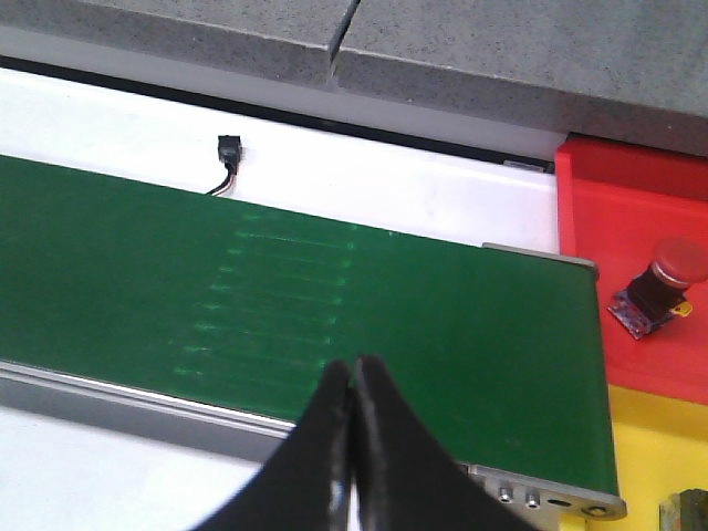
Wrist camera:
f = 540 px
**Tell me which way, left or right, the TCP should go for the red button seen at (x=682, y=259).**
Looks like right.

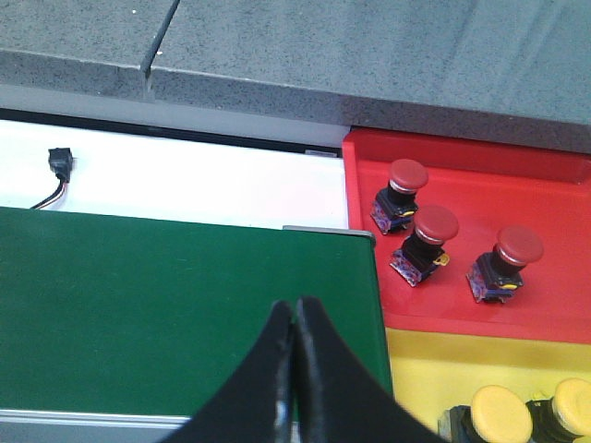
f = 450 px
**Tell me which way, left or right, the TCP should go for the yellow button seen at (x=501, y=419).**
Looks like right.

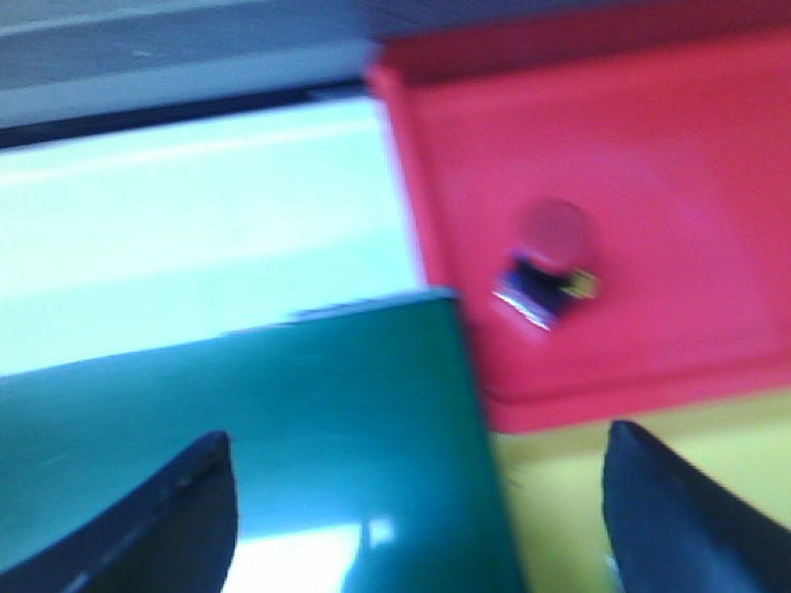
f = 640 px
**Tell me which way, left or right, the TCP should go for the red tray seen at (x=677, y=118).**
Looks like right.

